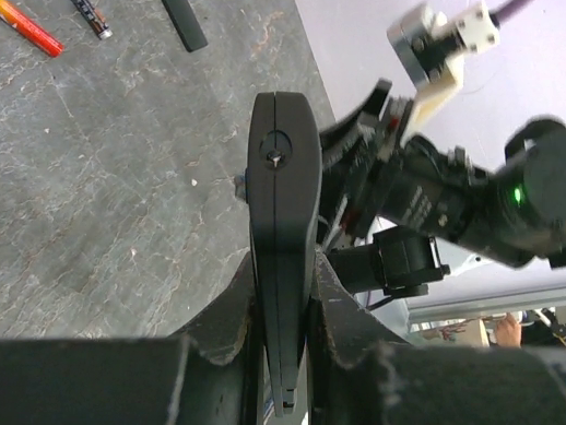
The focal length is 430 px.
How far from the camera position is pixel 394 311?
821mm

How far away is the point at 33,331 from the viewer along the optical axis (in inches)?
9.17

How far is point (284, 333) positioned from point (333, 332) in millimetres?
22

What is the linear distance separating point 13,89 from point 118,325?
0.518 feet

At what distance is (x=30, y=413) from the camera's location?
0.102ft

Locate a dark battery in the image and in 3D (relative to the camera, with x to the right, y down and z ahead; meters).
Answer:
(86,7), at (-0.142, -0.149, 0.307)

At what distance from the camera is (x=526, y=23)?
2.196 feet

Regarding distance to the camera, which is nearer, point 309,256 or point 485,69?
point 309,256

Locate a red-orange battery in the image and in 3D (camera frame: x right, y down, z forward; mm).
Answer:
(24, 26), at (-157, -113, 260)

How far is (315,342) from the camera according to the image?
93 mm

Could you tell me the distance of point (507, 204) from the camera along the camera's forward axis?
0.226 meters

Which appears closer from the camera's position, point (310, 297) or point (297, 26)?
point (310, 297)

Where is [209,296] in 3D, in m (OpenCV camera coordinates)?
(-0.062, 0.071, 0.365)

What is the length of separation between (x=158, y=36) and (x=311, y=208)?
367 millimetres

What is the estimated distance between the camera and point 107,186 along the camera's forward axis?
0.299 meters

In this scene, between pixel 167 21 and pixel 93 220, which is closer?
pixel 93 220

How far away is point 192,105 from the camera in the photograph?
0.408 metres

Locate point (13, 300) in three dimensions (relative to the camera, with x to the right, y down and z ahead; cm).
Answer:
(-14.2, 4.7, 22.8)
